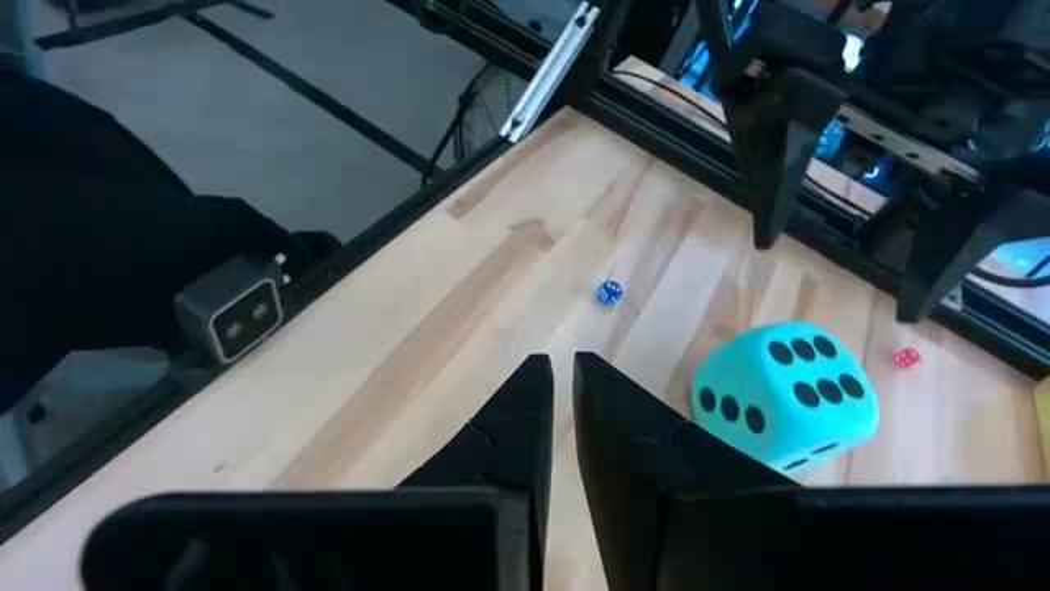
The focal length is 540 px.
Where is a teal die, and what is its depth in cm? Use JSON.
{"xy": [785, 403], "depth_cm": 30.7}
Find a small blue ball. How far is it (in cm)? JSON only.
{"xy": [611, 293], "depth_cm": 42.1}
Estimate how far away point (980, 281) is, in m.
0.576
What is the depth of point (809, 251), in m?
0.541
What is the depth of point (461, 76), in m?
2.170
